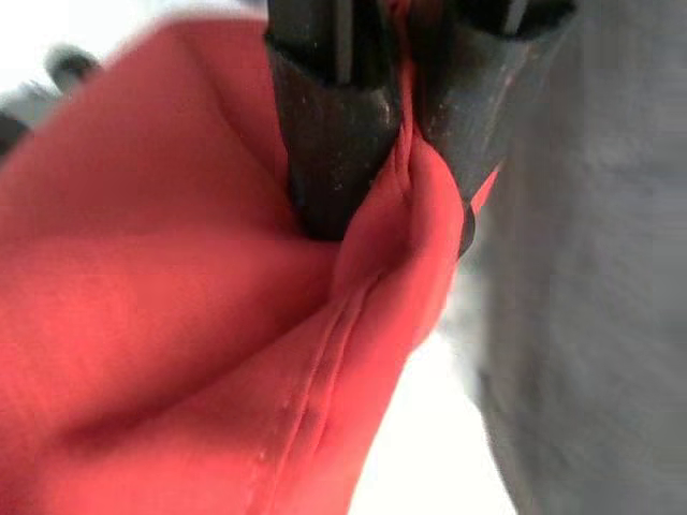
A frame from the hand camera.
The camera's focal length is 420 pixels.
nearer the camera? the spot at <48, 56> or the spot at <392, 150>
A. the spot at <48, 56>
B. the spot at <392, 150>
-> B
Is the gap between the camera and the spot at <176, 351> smaller than 4 centimetres?
A. Yes
B. No
-> B
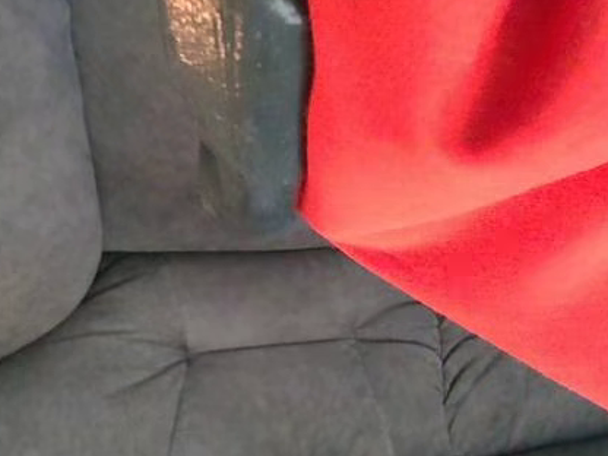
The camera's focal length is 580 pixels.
nearer the camera? the spot at <120, 41> or the spot at <488, 418>
A. the spot at <120, 41>
B. the spot at <488, 418>
-> A
Is the gap between the camera and the spot at <526, 313> smaller than 21 centimetres?
A. No
B. Yes
-> B
